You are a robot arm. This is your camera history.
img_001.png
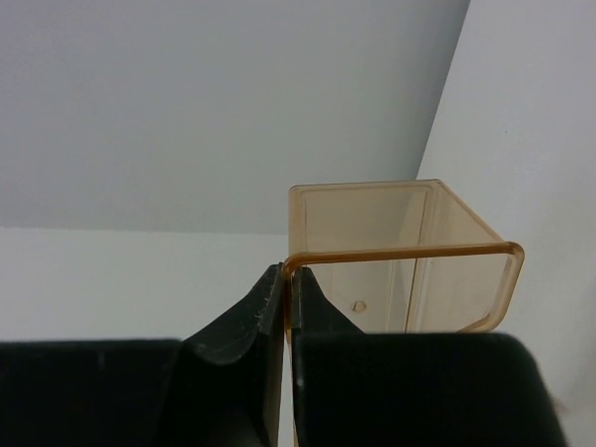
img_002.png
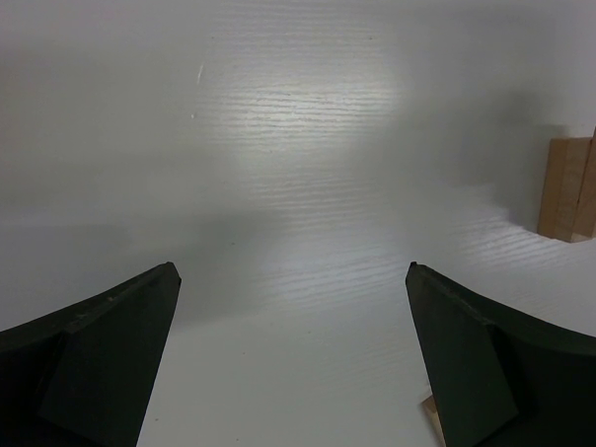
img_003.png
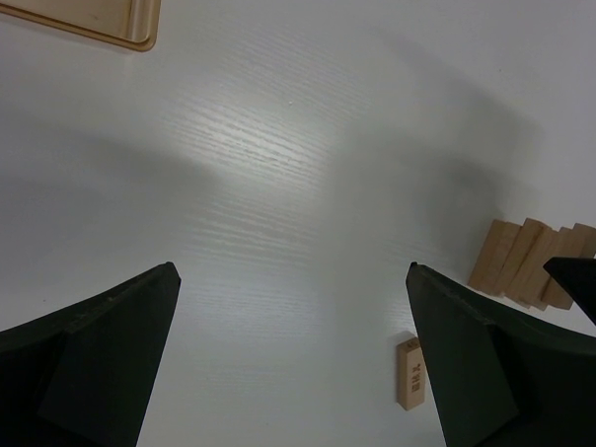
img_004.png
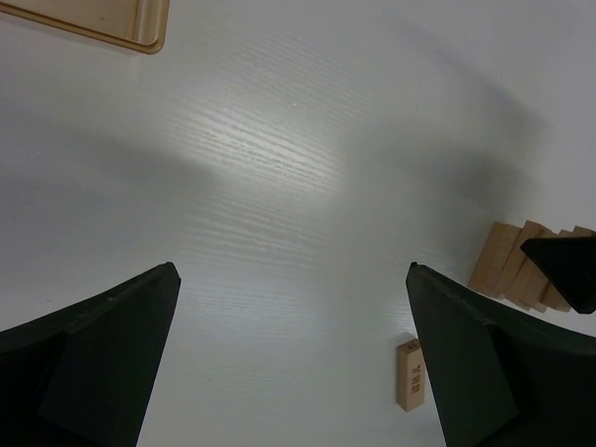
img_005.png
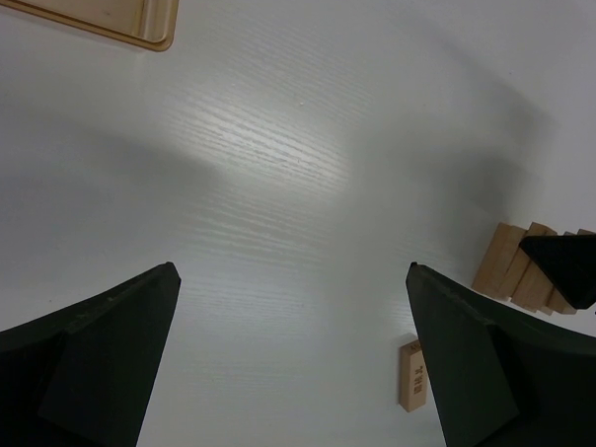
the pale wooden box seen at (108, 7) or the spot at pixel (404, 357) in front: the pale wooden box seen at (108, 7)
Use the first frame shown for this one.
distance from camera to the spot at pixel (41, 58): 62 centimeters
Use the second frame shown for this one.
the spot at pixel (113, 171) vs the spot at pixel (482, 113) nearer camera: the spot at pixel (113, 171)
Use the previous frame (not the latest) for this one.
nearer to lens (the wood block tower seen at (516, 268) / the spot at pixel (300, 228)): the spot at pixel (300, 228)
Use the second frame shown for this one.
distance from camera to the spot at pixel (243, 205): 22 centimeters
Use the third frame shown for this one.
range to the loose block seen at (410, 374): 38 centimeters
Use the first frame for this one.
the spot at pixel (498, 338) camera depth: 3 centimeters
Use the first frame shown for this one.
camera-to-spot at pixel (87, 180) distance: 84 centimeters
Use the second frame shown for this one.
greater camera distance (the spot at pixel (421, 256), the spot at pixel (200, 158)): the spot at pixel (421, 256)
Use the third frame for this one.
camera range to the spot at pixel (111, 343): 10 centimeters
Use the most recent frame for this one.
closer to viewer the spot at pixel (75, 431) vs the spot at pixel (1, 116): the spot at pixel (75, 431)
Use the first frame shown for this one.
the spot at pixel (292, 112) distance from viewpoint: 68 centimeters
